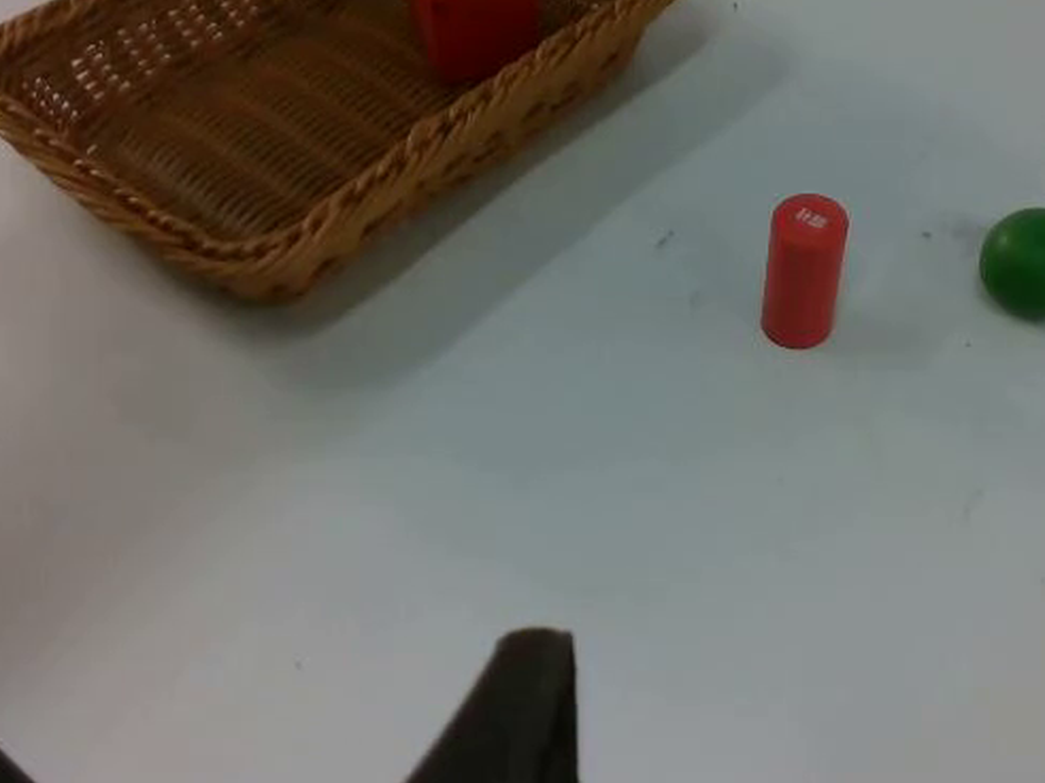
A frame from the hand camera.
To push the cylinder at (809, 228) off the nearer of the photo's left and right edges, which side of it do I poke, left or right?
left
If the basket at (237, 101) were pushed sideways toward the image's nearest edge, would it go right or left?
left
